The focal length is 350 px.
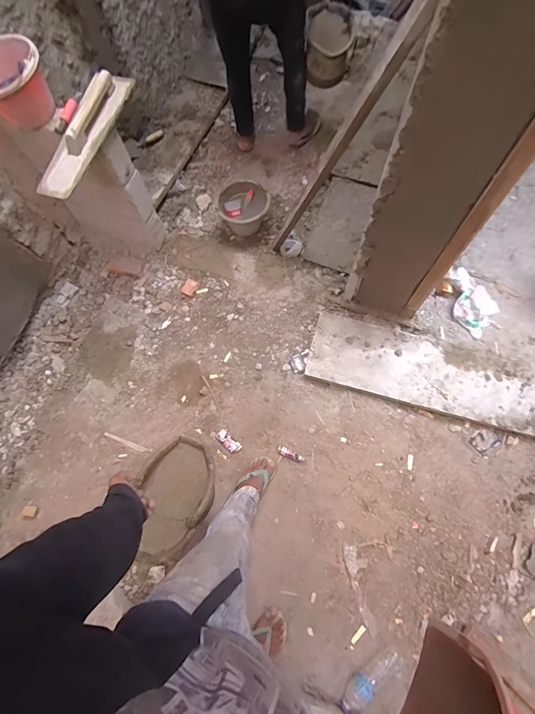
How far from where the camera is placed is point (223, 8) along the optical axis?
4.498 ft

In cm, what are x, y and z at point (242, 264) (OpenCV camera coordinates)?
(-11.8, -44.1, 167.5)

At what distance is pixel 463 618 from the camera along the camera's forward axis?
1169 millimetres

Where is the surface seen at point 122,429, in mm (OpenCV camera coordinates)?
(-601, 301, 1453)

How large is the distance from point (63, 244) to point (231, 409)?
113.3 cm

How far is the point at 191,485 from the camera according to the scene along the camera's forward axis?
97.8 cm

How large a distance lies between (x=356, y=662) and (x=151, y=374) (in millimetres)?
1266

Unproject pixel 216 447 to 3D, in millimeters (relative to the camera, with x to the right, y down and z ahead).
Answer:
(-204, 361, 1400)

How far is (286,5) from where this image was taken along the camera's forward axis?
4.690 feet

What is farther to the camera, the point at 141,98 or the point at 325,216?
the point at 141,98

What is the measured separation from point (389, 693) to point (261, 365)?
45.98 inches

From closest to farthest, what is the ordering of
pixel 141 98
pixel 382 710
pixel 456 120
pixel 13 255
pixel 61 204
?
pixel 456 120
pixel 382 710
pixel 13 255
pixel 61 204
pixel 141 98

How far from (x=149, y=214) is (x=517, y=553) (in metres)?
1.929

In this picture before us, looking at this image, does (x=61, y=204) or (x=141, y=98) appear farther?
(x=141, y=98)

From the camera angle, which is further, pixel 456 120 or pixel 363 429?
pixel 363 429

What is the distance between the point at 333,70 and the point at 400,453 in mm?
1761

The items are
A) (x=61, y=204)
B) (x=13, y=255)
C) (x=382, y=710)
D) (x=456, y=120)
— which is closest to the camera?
(x=456, y=120)

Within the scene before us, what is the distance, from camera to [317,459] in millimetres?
1365

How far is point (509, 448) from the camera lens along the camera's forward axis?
4.402ft

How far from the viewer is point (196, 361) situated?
60.73 inches

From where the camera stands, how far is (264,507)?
4.327 feet

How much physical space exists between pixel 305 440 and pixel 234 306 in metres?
0.686

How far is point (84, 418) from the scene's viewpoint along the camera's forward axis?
1.464 meters
